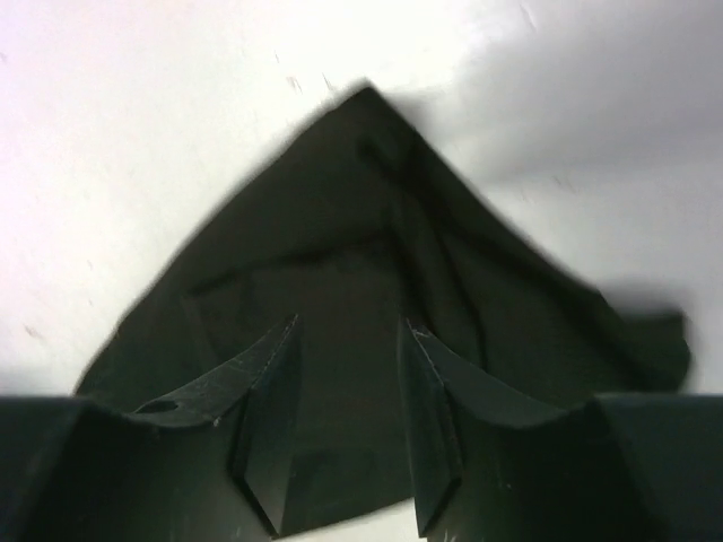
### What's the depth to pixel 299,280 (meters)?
Roughly 0.236 meters.

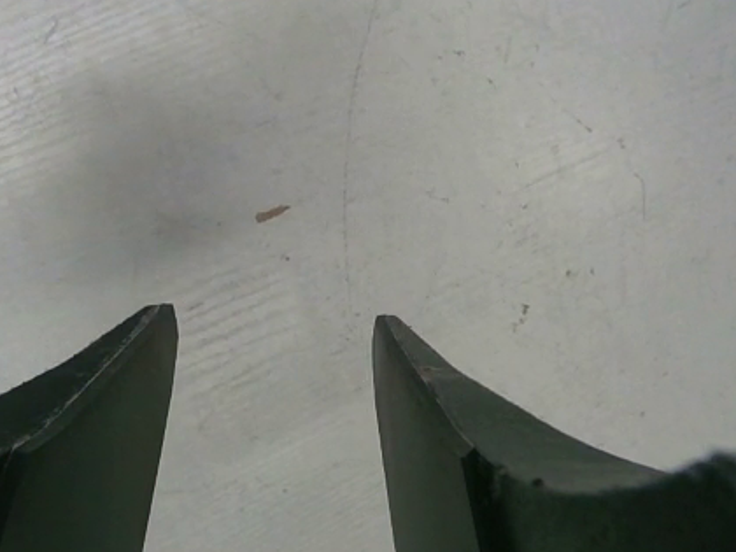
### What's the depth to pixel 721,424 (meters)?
Roughly 0.342 meters.

